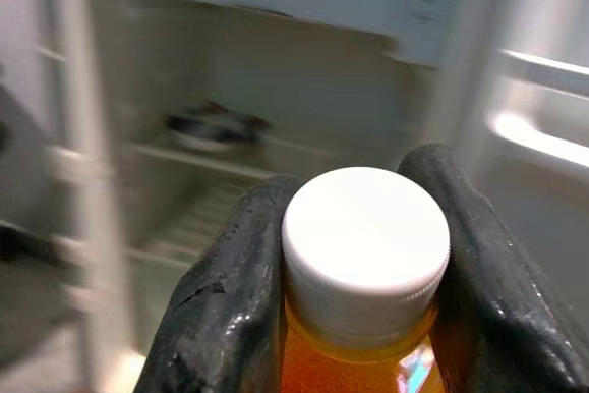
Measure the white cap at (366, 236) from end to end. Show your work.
True size ≈ 3.1 cm
Edge pixels: (366, 167), (366, 346)
Size in pixels = 346 - 167 = 179 px
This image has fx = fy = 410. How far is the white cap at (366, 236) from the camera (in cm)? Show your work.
Distance from the camera = focal length * true size / size in pixels = 410 * 3.1 / 179 = 7.1 cm
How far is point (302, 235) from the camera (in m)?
0.068
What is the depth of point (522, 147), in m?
0.252
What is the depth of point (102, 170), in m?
0.545
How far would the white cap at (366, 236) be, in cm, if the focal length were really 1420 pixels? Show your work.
Distance from the camera = focal length * true size / size in pixels = 1420 * 3.1 / 179 = 24.6 cm
